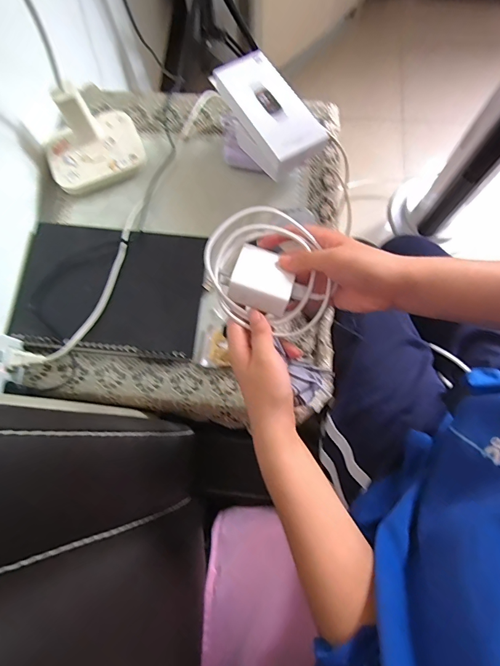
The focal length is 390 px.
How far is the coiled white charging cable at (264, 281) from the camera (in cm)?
35.8
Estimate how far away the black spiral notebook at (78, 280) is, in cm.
53.9
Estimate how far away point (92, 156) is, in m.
0.579
